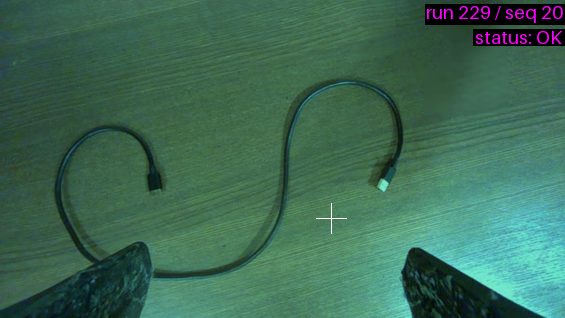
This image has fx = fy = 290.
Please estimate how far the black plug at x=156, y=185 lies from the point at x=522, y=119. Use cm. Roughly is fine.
46
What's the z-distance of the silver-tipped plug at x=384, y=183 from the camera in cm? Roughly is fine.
33
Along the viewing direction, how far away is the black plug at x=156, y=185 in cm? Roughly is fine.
34
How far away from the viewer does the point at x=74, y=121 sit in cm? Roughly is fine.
35
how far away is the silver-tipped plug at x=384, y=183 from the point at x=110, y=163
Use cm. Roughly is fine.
33
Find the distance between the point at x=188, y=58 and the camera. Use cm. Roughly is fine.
36
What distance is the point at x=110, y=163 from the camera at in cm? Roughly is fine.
35
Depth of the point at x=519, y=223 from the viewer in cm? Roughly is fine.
34
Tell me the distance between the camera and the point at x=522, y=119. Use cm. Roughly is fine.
35
